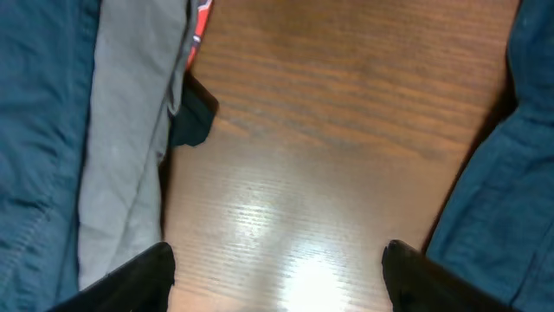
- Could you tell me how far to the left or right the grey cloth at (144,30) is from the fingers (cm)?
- About 10.5 cm left, I think.
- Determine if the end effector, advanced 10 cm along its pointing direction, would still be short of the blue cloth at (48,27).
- Yes
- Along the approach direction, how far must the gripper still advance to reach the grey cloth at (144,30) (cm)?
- 16.8 cm more.
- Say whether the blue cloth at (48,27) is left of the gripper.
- Yes
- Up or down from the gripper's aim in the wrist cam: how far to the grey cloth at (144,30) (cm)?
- 6.4 cm up.
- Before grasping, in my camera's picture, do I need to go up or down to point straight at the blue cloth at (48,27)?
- Move the hand up.
